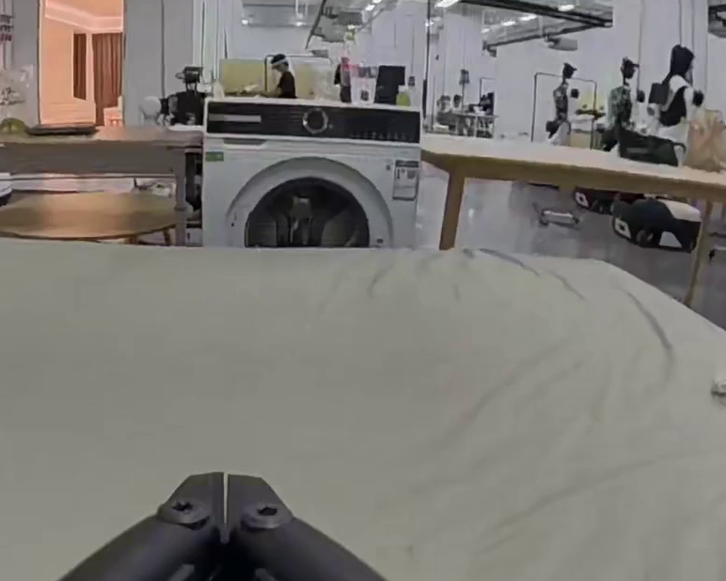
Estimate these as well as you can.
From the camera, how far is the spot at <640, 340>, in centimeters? 72.3cm.
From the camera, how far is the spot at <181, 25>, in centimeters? 547.3cm.
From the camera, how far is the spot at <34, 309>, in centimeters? 61.4cm.
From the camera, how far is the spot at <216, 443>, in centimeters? 42.7cm.
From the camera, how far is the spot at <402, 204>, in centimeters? 145.6cm.
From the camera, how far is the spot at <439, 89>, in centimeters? 765.9cm.
